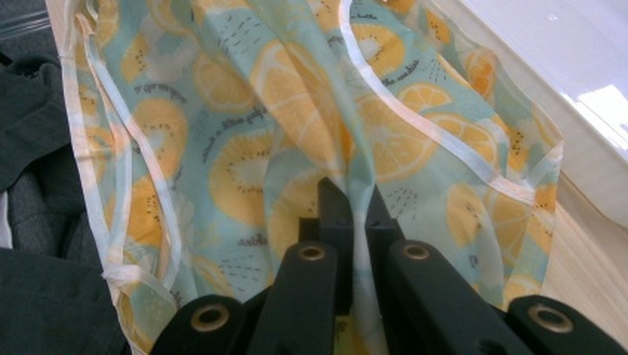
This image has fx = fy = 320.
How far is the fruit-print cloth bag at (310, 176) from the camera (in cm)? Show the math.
Physical size ≈ 24.7 cm
Endpoints: (82, 176), (556, 176)
Apparent size = 556 − 82 = 474 px
Depth = focal length × physical size ÷ apparent size = 320 × 24.7 ÷ 474 = 16.7 cm
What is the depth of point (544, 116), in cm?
17.3
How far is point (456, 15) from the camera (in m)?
0.207
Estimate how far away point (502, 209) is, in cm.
14.1
